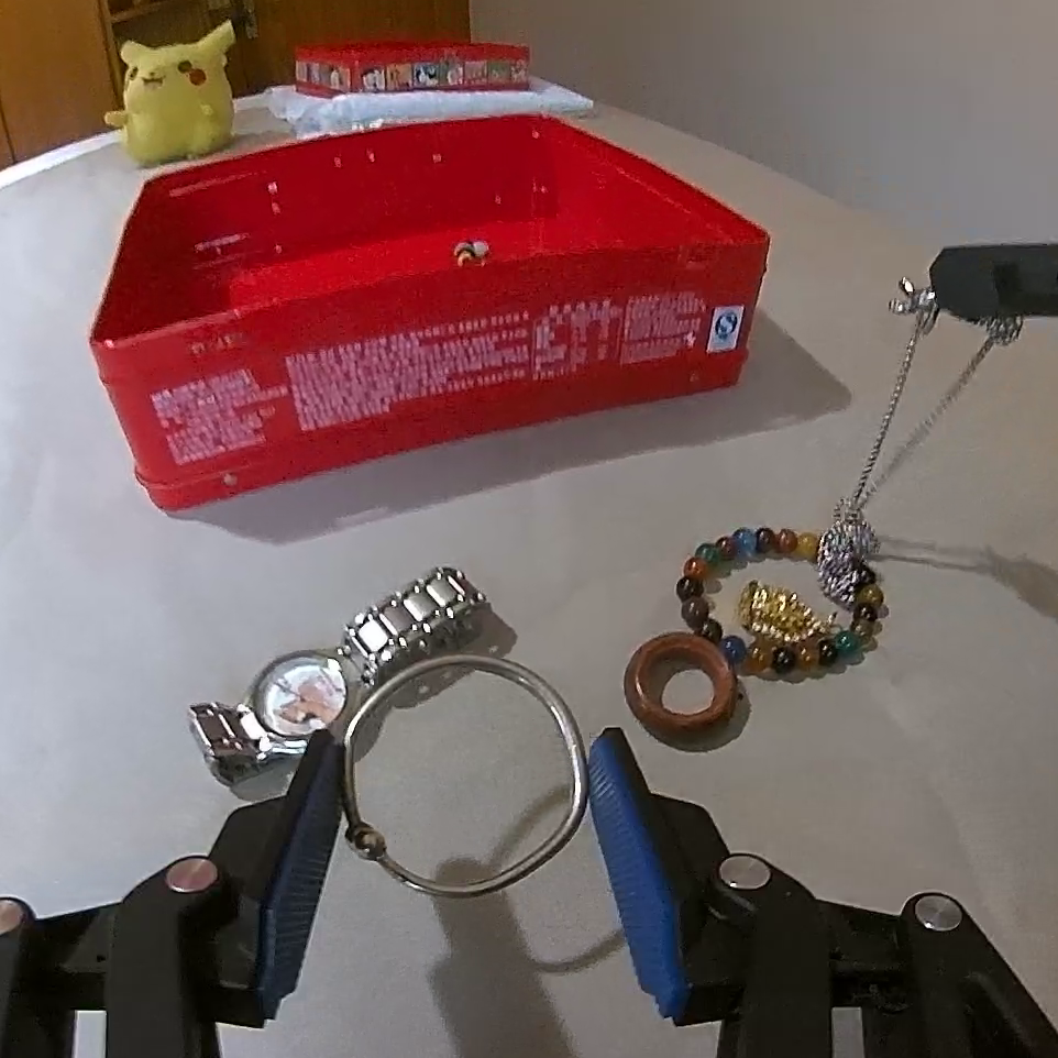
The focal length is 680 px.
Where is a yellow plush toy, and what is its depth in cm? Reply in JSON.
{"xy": [176, 113], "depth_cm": 53.7}
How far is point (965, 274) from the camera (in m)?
0.12
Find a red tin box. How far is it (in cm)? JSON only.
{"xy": [334, 301], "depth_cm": 18.6}
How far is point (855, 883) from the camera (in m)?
0.13
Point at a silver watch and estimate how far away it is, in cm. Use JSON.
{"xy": [304, 694], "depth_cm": 16.6}
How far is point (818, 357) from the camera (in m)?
0.28
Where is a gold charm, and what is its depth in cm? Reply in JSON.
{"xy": [774, 614], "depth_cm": 17.9}
